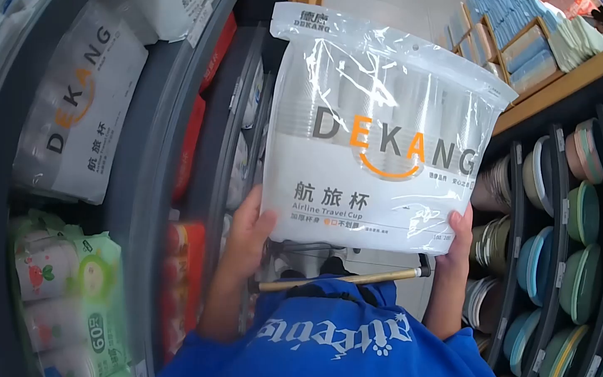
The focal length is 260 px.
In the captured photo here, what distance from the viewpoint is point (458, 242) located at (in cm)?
32.5

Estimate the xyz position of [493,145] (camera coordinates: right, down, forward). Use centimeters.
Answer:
(108.9, -28.1, 115.9)

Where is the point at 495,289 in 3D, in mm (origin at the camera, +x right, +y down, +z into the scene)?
(1078, 531, 1047)

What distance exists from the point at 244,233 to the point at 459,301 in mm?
389

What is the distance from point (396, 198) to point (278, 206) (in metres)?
0.139

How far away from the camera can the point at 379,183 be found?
28.4 centimetres

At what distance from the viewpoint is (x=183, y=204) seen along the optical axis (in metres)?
0.632

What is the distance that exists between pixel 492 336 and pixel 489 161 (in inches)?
40.51

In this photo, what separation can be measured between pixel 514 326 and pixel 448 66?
4.173 feet

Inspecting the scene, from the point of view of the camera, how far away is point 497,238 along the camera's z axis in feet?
3.681

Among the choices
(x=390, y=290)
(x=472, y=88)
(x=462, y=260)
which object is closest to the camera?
(x=472, y=88)

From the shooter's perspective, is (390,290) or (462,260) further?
(390,290)

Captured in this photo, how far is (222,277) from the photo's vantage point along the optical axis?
327 millimetres

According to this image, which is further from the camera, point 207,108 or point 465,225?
point 207,108

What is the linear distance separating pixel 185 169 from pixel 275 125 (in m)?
0.426

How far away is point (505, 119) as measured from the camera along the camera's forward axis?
97.3 cm

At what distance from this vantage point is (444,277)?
37.0cm

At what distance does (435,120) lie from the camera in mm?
286

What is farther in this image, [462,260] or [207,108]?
[207,108]

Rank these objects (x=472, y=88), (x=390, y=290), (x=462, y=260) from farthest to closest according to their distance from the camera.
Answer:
1. (x=390, y=290)
2. (x=462, y=260)
3. (x=472, y=88)

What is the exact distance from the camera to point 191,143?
2.053ft

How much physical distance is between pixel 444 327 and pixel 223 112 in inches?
28.34

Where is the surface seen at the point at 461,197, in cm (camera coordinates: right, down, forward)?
(21.7, 0.8, 30.2)
